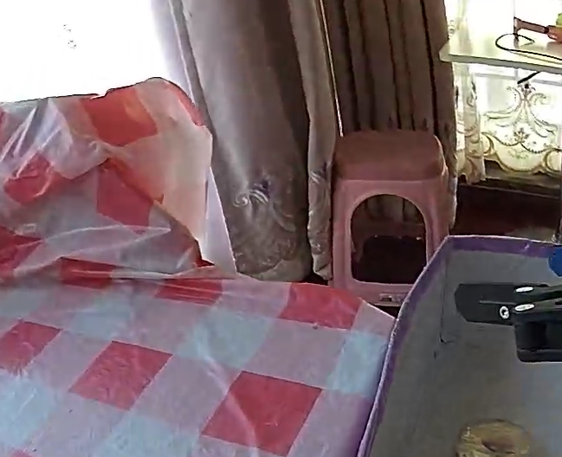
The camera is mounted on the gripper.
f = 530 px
Q1. distance from the red-checked tablecloth near [36, 395] to point [447, 133]? In meters, please. Answer in a sentence.
A1. Measured point to point, the red-checked tablecloth near [36, 395] and point [447, 133] are 1.492 metres apart.

Q2. which is deeper point [326, 18] or the red-checked tablecloth near [36, 395]
Answer in a sentence.
A2. As for point [326, 18] and the red-checked tablecloth near [36, 395], the farther away is point [326, 18].

Q3. What's the range from the camera to point [264, 445]? In meters, please. Answer in a sentence.
A3. The scene depth at point [264, 445] is 0.278 metres.

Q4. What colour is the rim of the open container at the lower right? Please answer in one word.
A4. Purple

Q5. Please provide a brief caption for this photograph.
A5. Checked cloth and stool beside curtains

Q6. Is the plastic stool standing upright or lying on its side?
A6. Standing upright

Q7. I'd like the distance from the camera to point [447, 133]. In meters, please. Answer in a sentence.
A7. The distance from the camera to point [447, 133] comes out to 1.591 metres.

